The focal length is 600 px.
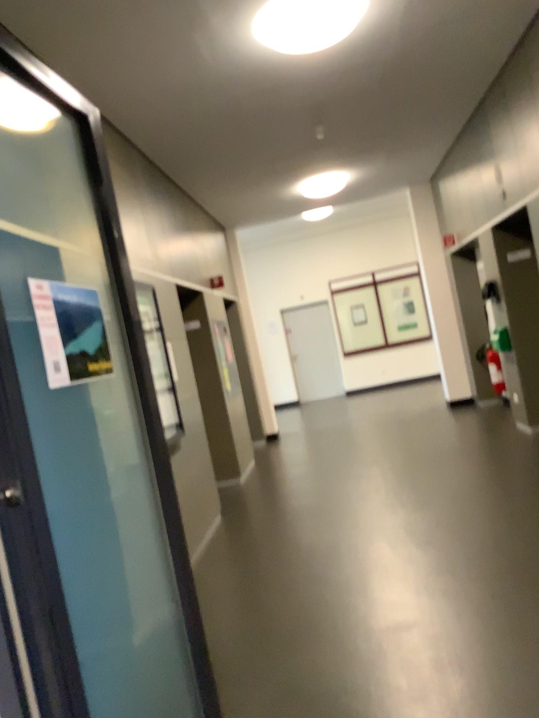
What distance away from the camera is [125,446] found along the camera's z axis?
200 cm

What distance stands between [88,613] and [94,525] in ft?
0.77

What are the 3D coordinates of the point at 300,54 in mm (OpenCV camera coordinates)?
(188, -1840, 3599)

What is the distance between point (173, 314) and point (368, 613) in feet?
9.00

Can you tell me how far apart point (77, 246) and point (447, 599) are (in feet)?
7.79

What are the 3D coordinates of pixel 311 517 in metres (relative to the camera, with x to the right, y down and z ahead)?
(0.33, 1.22, 4.59)

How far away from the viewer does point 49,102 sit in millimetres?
1968

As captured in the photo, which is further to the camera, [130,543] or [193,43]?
[193,43]

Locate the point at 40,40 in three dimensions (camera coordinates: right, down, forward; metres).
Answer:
(-1.13, -1.57, 2.93)

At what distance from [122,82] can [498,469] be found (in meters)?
3.95

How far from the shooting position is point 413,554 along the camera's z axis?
11.6 feet

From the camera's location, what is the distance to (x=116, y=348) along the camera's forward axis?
2.05 meters

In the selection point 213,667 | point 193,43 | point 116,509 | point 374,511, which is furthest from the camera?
point 374,511

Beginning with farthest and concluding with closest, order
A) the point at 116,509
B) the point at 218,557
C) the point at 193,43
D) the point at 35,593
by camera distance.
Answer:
1. the point at 218,557
2. the point at 193,43
3. the point at 116,509
4. the point at 35,593

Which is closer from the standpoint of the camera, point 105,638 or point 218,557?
point 105,638

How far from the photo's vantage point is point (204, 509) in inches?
181

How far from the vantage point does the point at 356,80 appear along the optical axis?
417 cm

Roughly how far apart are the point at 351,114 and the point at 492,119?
46.6 inches

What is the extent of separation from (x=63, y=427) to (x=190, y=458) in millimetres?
2971

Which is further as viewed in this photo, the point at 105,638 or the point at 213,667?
the point at 213,667

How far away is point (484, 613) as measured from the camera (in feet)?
8.96

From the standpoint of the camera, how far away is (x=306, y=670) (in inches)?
100

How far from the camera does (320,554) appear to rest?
3823mm
